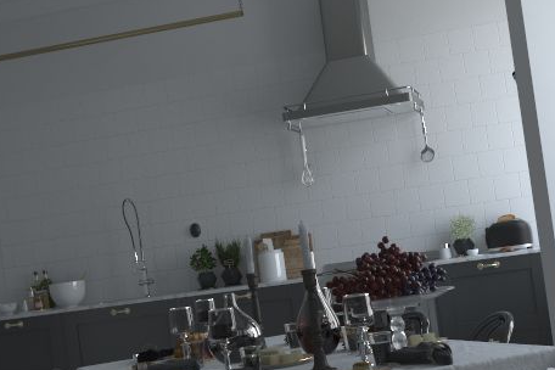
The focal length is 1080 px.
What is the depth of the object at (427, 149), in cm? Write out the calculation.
Edges: (422, 112), (422, 160)
Physical size ≈ 31.9 cm
Size in pixels = 160 - 112 = 48 px
Depth = focal length * physical size / size in pixels = 1080 * 31.9 / 48 = 717.8 cm
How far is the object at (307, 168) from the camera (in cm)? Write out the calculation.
Edges: (300, 134), (309, 186)
Physical size ≈ 35.7 cm
Size in pixels = sqrt((309 - 300)^2 + (186 - 134)^2) = 53 px
Depth = focal length * physical size / size in pixels = 1080 * 35.7 / 53 = 727.5 cm
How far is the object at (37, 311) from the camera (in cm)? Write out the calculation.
Edges: (19, 311), (63, 312)
Physical size ≈ 30.8 cm
Size in pixels = sqrt((63 - 19)^2 + (312 - 311)^2) = 44 px
Depth = focal length * physical size / size in pixels = 1080 * 30.8 / 44 = 756.0 cm
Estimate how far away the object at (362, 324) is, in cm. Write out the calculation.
Edges: (357, 292), (362, 369)
Physical size ≈ 21.8 cm
Size in pixels = sqrt((362 - 357)^2 + (369 - 292)^2) = 77 px
Depth = focal length * physical size / size in pixels = 1080 * 21.8 / 77 = 305.8 cm
